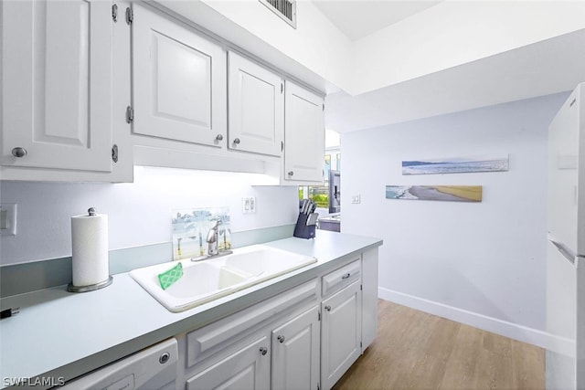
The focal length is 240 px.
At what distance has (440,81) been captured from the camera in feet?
5.73

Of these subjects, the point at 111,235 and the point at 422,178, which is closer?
the point at 111,235

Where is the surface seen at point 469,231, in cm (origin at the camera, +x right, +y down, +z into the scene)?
(173, 36, 237)

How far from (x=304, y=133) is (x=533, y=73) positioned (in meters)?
1.57

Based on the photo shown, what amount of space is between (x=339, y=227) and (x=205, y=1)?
3238mm

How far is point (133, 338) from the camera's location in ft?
2.21

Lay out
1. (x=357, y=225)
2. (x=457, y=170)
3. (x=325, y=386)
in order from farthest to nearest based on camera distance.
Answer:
1. (x=357, y=225)
2. (x=457, y=170)
3. (x=325, y=386)

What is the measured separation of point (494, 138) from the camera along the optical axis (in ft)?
7.34

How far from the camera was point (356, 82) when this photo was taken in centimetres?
202

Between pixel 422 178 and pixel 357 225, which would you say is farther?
pixel 357 225

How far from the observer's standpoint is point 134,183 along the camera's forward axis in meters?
1.24

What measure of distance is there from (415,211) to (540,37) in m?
1.74

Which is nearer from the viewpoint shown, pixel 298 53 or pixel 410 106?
pixel 298 53

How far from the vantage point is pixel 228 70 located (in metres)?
1.31

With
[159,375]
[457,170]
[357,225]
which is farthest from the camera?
[357,225]

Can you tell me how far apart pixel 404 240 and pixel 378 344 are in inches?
46.3

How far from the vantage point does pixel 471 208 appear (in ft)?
7.74

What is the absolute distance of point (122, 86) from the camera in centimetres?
95

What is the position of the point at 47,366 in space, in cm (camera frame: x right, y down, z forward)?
(-58, 40, 57)

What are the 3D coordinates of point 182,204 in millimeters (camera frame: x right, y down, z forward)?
(-643, 53, 1415)

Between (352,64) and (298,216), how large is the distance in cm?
137

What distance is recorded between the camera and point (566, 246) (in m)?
1.03

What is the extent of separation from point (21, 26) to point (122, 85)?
0.28 m
